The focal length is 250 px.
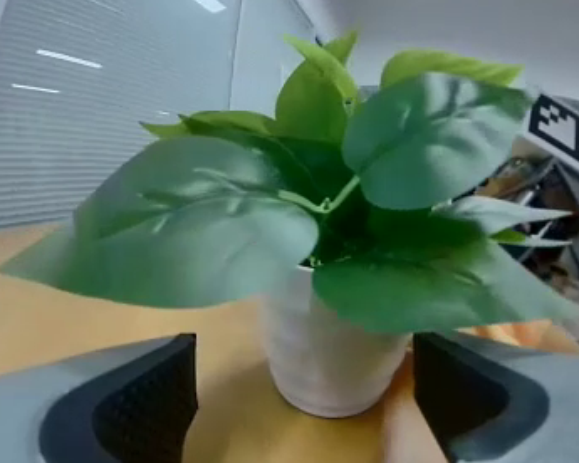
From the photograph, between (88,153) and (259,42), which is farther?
(259,42)

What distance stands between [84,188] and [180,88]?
0.59 metres

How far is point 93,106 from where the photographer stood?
689 mm

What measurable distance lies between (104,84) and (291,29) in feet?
5.43

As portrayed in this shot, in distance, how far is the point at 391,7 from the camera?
2.43 meters

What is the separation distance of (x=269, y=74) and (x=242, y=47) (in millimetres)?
327

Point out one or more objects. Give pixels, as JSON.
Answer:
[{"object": "white flower pot", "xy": [336, 363]}]

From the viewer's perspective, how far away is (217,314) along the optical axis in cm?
24.0

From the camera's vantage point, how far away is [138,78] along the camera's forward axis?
0.80 m

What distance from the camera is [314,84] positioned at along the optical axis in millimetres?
113

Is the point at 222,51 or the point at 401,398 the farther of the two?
the point at 222,51

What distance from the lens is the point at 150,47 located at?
80.3 centimetres

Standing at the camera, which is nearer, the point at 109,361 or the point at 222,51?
the point at 109,361

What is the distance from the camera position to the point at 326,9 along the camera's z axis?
220.7 centimetres

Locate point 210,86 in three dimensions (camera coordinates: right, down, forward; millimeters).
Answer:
(-407, -721, 1136)

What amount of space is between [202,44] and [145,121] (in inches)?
19.94

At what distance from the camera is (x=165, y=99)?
0.94m

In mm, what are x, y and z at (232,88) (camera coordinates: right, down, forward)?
(-329, -794, 1276)
